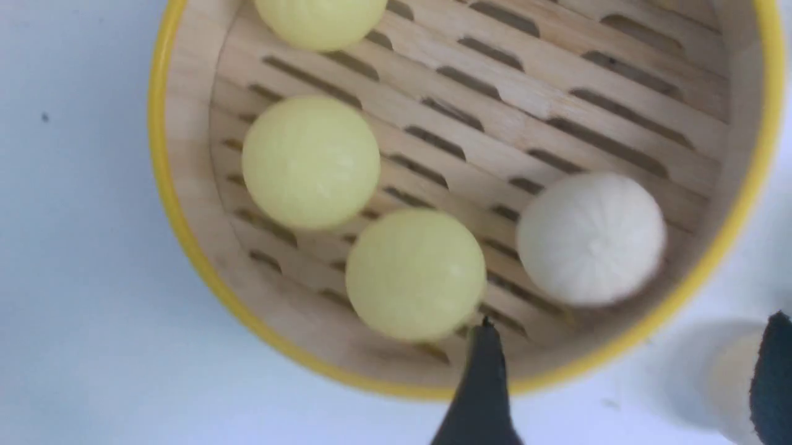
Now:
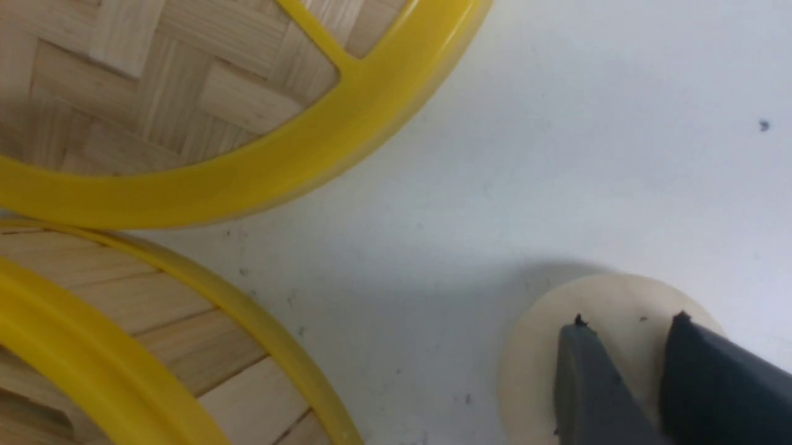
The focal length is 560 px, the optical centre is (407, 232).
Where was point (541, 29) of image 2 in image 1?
out of view
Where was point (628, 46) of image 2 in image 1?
out of view
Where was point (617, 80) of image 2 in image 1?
out of view
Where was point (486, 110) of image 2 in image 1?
out of view
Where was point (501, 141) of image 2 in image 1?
out of view
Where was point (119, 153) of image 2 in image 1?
out of view
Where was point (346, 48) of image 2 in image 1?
out of view
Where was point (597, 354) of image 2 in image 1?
on the gripper
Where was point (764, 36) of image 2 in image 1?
out of view
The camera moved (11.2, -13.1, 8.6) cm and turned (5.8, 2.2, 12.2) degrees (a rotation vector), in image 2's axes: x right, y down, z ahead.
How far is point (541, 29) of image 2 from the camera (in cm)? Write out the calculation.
In image 1: out of view, so can't triangulate
Estimated depth ~ 14.7 cm
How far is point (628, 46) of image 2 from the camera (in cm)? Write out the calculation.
In image 1: out of view, so can't triangulate
Estimated depth ~ 14.4 cm
